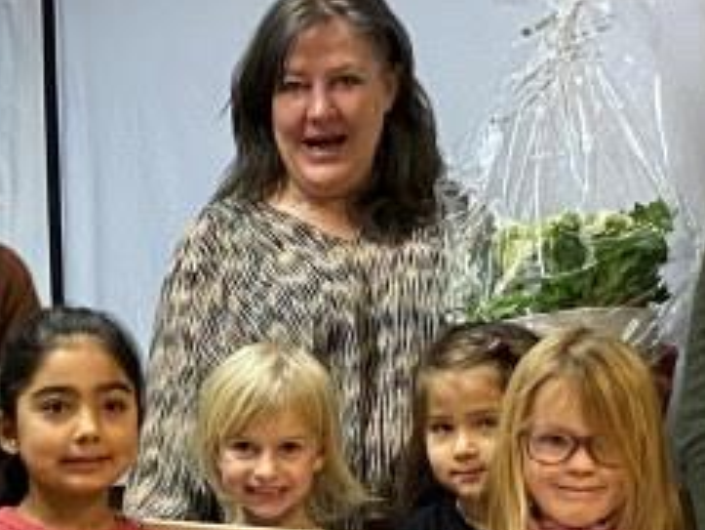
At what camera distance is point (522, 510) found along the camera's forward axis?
188 centimetres

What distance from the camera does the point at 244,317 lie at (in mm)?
2290

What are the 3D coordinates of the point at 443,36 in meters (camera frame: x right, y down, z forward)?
(0.14, -0.34, 2.88)

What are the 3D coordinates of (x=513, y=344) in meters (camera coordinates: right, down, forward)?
(0.18, 0.09, 2.13)

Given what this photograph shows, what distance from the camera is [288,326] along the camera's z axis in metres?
2.27

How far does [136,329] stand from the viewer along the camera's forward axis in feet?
10.8

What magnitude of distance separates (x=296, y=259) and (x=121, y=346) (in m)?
0.36

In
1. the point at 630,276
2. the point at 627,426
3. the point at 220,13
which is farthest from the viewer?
the point at 220,13

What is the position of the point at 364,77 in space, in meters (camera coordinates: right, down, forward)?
(0.01, -0.22, 2.34)

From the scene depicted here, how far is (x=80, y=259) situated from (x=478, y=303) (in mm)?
1223

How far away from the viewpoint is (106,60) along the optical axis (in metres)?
3.28

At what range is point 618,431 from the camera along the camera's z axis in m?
1.83

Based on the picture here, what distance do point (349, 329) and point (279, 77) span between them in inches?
12.9

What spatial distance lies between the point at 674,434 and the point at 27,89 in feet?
5.57

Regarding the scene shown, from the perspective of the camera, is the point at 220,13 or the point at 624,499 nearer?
the point at 624,499

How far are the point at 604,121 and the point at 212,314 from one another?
560 millimetres

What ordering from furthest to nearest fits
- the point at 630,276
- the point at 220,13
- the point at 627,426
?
the point at 220,13 → the point at 630,276 → the point at 627,426

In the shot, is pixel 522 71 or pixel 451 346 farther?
pixel 522 71

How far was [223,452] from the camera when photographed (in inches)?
84.2

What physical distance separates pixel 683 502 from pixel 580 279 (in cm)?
29

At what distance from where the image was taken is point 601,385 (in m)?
1.83

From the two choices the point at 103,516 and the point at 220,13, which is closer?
the point at 103,516

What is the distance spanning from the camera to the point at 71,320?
2.00 meters
